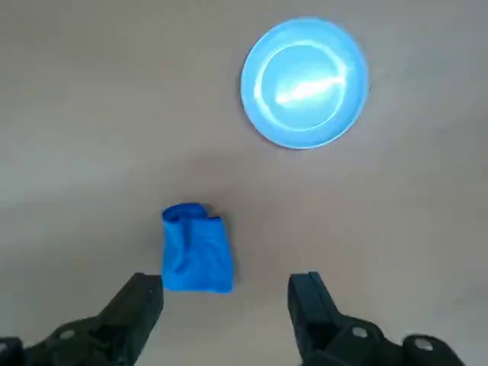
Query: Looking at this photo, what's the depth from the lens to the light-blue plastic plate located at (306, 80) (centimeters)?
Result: Approximately 48.0 cm.
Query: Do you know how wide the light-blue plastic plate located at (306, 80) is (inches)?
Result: Approximately 7.9 in.
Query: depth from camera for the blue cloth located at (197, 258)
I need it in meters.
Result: Approximately 0.521 m.
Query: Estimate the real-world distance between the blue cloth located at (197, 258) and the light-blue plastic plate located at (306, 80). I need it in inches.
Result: Approximately 14.0 in.
